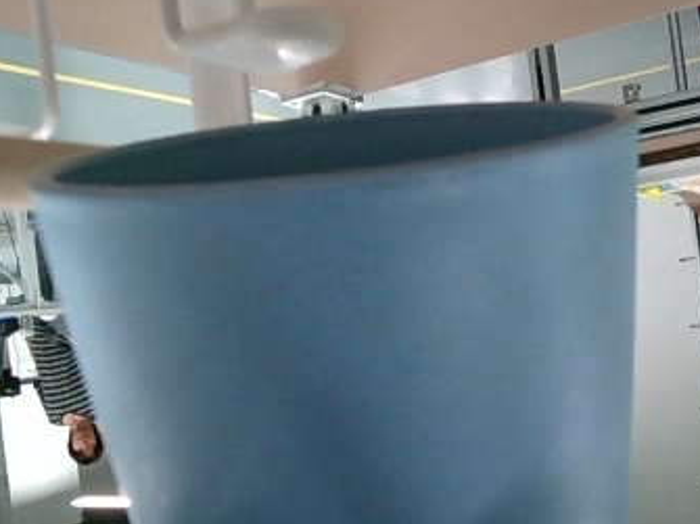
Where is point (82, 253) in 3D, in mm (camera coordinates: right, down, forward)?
(-27, -1, 88)

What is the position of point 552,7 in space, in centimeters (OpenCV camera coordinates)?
(15.1, -19.0, 59.3)

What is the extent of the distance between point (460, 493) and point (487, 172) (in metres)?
0.036

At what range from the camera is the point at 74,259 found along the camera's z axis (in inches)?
3.53

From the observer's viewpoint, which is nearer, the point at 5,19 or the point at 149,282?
the point at 149,282

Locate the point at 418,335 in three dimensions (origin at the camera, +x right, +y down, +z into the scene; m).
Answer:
(0.007, 0.007, 0.080)

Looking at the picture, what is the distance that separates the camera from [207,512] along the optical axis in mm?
93

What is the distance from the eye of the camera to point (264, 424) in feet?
0.278

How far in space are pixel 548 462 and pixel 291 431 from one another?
0.098 feet

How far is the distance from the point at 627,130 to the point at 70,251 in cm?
6.1

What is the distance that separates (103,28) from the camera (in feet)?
1.846

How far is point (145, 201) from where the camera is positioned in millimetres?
79

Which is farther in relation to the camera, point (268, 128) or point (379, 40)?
point (379, 40)

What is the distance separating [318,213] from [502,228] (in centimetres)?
1.8

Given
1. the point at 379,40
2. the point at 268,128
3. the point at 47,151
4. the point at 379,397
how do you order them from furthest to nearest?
the point at 379,40 > the point at 47,151 > the point at 268,128 > the point at 379,397

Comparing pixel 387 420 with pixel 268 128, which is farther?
pixel 268 128

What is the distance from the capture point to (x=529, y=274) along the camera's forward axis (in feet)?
0.268

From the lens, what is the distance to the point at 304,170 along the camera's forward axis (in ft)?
0.449

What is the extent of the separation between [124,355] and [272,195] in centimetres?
2.8

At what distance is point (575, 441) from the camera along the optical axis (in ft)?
0.304

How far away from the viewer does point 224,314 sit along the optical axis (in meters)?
0.081

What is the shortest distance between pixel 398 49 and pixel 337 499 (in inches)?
24.03

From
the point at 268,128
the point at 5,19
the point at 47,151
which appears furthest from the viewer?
the point at 5,19
